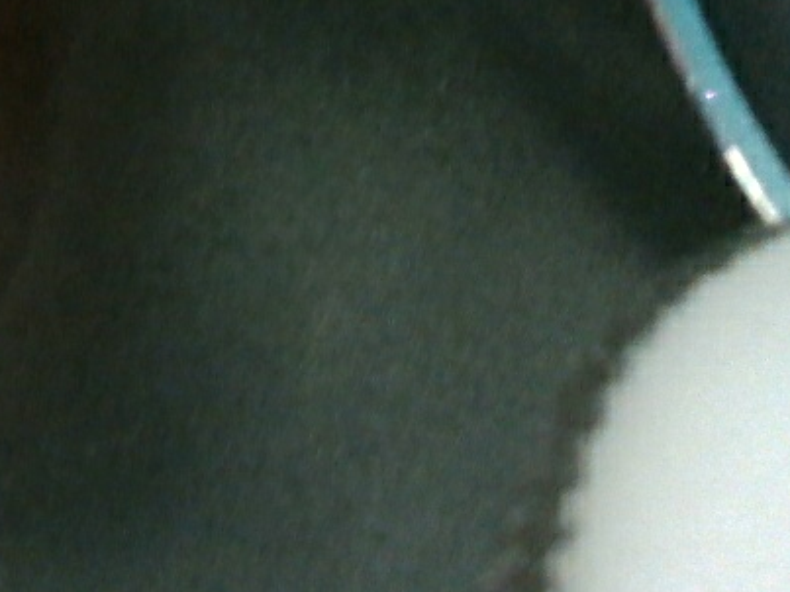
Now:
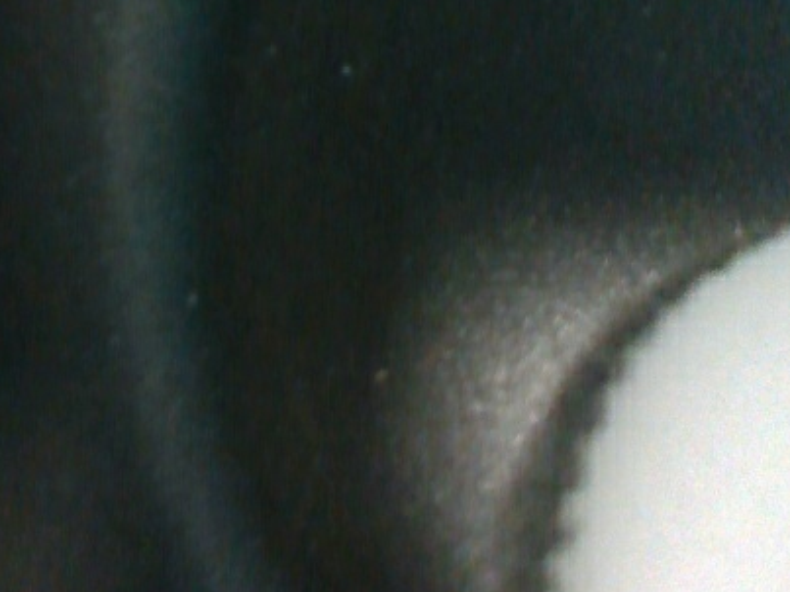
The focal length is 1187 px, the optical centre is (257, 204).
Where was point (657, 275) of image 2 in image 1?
out of view
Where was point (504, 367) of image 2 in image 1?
out of view
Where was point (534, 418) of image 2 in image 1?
out of view
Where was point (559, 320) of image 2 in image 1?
out of view
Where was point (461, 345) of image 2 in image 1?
out of view
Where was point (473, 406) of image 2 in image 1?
out of view
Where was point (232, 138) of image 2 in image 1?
out of view
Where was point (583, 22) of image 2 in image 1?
out of view
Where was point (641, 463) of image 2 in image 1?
out of view
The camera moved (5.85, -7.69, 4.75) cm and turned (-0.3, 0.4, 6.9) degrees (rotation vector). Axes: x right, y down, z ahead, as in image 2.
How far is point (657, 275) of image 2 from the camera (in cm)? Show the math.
Match in image 1: out of view, so can't triangulate
Depth ≈ 11.4 cm
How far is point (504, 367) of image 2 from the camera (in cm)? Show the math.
Match in image 1: out of view, so can't triangulate
Depth ≈ 11.5 cm
